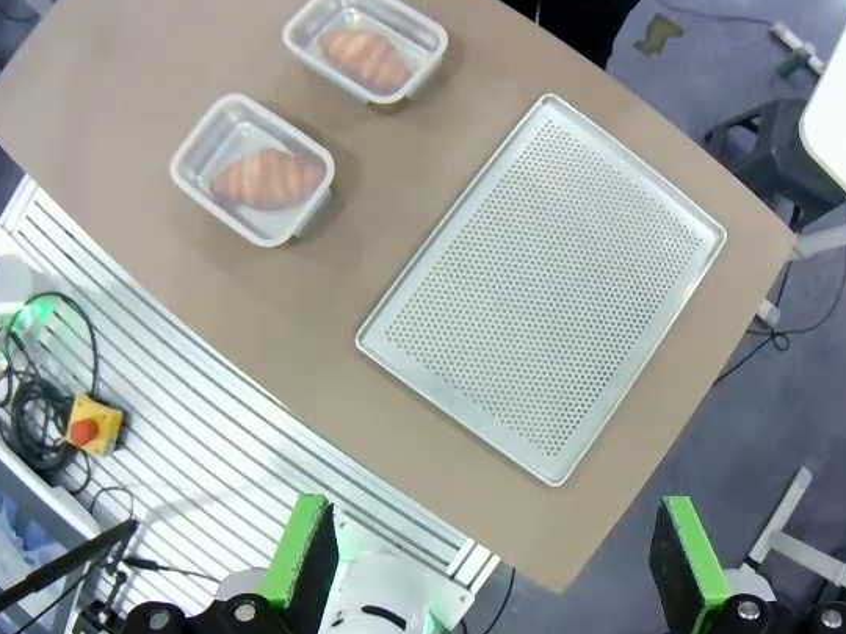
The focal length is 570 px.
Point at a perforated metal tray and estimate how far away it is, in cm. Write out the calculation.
Location: (528, 313)
Opposite edges: (446, 214), (645, 361)
Size in the image = sqrt((645 - 446)^2 + (361 - 214)^2) = 247 px
Actual size ≈ 30.7 cm
Distance from the camera = focal length * actual size / size in the image = 570 * 30.7 / 247 = 70.8 cm
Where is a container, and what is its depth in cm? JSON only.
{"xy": [235, 127], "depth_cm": 63.7}
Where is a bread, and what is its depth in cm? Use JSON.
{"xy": [270, 180], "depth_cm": 61.4}
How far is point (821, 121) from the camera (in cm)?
74.6
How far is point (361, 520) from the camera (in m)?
0.80
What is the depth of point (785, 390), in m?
1.70
